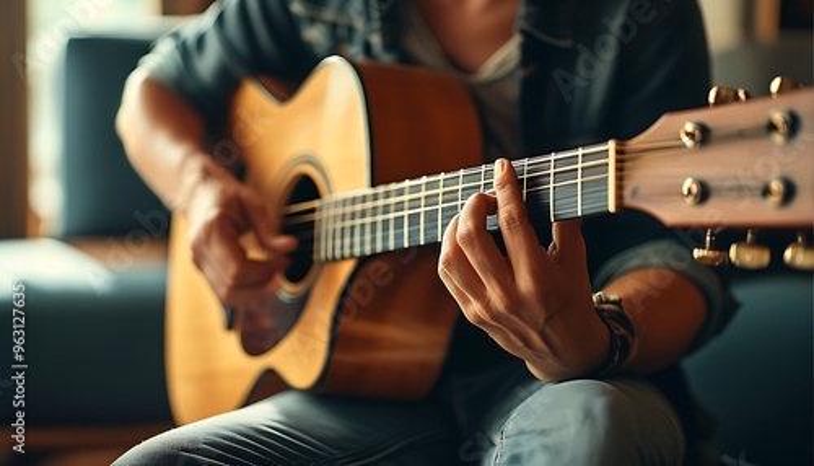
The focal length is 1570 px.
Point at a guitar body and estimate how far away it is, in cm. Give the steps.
Pixel: (329, 297)
Endpoints: (235, 408), (401, 69)
Apparent size = √((401 - 235)² + (408 - 69)²) = 377 px
Physical size ≈ 43.0 cm
Distance = focal length × physical size / apparent size = 1570 × 43.0 / 377 = 179.1 cm
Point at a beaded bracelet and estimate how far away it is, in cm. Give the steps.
Pixel: (616, 333)
Endpoints: (612, 295), (616, 369)
Apparent size = √((616 - 612)² + (369 - 295)²) = 74 px
Physical size ≈ 7.3 cm
Distance = focal length × physical size / apparent size = 1570 × 7.3 / 74 = 154.9 cm
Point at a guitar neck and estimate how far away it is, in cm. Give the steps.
Pixel: (446, 199)
Endpoints: (290, 228), (612, 173)
Apparent size = √((612 - 290)² + (228 - 173)²) = 327 px
Physical size ≈ 33.8 cm
Distance = focal length × physical size / apparent size = 1570 × 33.8 / 327 = 162.3 cm
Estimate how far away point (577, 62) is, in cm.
177.9
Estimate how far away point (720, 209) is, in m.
1.344
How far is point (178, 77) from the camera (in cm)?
215.3
